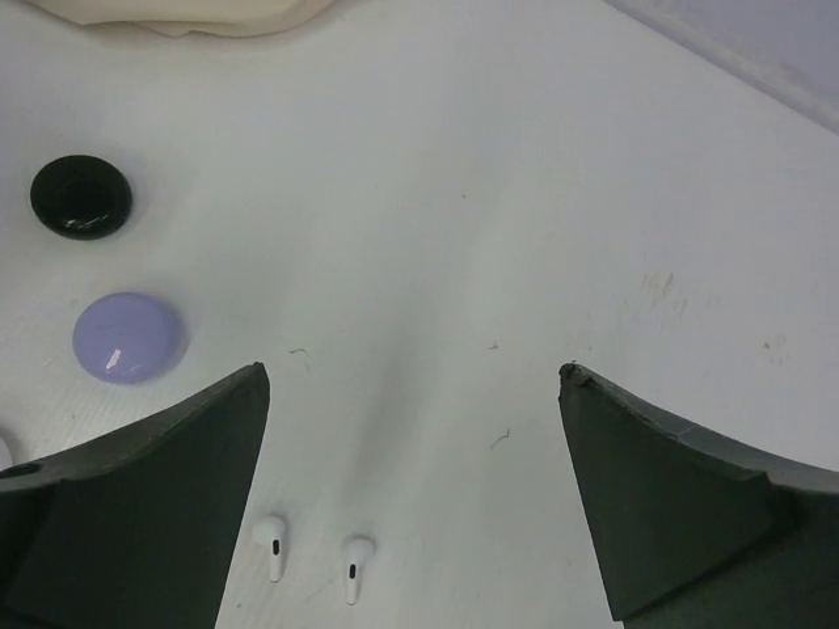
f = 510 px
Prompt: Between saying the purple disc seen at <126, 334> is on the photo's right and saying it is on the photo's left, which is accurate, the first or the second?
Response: the second

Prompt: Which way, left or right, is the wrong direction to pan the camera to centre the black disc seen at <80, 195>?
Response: right

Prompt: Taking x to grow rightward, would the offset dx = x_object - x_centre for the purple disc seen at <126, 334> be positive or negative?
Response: negative

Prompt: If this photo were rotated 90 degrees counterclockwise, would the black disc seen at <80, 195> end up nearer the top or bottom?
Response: bottom

